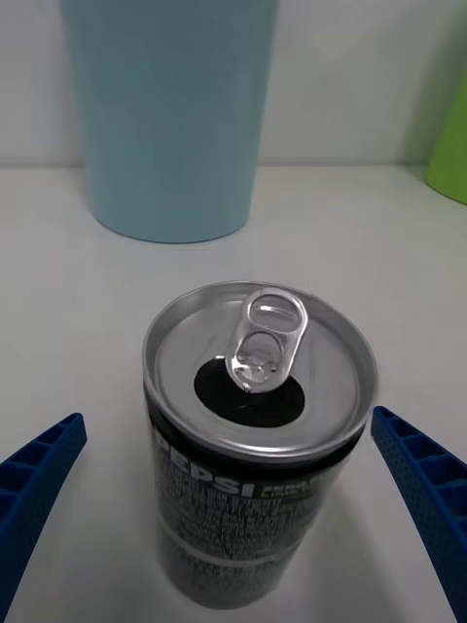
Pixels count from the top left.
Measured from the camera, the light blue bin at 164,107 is 0.248 m away.
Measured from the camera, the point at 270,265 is 0.297 m away.
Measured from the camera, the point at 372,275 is 0.295 m away.
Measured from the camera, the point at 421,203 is 0.428 m away.
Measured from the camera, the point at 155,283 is 0.265 m away.
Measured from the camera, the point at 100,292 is 0.252 m away.
